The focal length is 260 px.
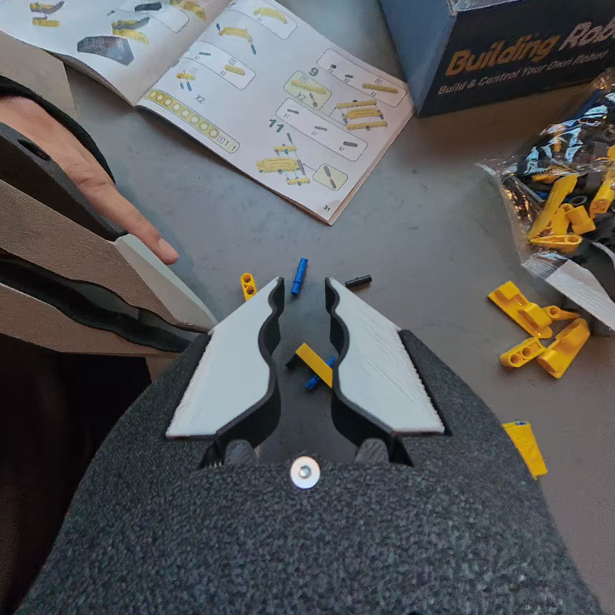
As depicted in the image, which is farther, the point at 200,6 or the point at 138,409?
the point at 200,6

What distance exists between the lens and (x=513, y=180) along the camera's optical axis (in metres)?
0.164

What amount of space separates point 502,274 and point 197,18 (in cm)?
30.0

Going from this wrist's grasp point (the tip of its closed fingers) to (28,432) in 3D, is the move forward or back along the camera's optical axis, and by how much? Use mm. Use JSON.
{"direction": "forward", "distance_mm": 54}

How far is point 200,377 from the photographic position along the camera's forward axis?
0.077 meters

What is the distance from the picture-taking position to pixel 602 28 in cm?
14.7

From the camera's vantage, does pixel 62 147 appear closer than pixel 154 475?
No

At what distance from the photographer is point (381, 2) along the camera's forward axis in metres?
0.204

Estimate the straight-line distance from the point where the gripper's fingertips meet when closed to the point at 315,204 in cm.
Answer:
6.0

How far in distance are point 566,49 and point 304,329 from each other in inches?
9.15

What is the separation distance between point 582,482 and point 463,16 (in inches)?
9.73

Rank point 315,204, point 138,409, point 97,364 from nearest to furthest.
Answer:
point 138,409 < point 315,204 < point 97,364

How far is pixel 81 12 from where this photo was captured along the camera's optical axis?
0.221m

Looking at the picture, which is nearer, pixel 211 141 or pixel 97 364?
pixel 211 141

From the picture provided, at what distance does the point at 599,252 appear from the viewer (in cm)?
15.6

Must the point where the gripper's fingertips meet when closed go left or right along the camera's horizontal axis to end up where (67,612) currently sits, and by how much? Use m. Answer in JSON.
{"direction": "left", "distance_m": 0.033}

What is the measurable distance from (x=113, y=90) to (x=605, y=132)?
0.336m

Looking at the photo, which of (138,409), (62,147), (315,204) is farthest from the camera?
(315,204)

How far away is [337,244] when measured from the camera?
0.171 metres

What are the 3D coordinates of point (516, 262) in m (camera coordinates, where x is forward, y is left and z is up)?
(0.162, -0.131, 0.028)

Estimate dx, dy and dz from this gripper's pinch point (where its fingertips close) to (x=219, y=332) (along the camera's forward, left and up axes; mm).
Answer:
(-58, 32, -23)

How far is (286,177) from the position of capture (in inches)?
7.13

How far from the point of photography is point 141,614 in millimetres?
36

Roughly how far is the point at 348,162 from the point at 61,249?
0.169 m

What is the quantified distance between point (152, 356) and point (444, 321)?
16.6 centimetres

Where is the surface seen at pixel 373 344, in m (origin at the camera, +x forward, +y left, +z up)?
(0.090, -0.023, -0.013)

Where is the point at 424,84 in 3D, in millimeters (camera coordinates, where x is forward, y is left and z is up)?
(168, -76, 146)
